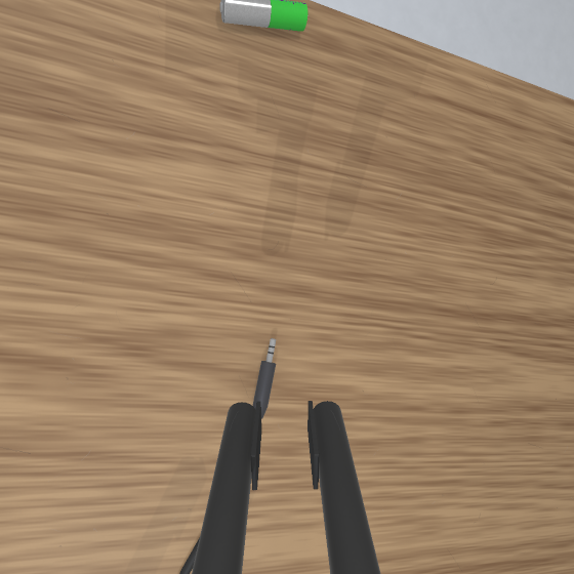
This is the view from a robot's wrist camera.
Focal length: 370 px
* **the battery located at column 265, row 13 z distance from camera:** 21.2cm
* **the spot at column 250, row 222 distance to camera:** 21.9cm
* **closer to viewer the spot at column 484, row 166 vs the plug located at column 265, row 379:** the plug located at column 265, row 379
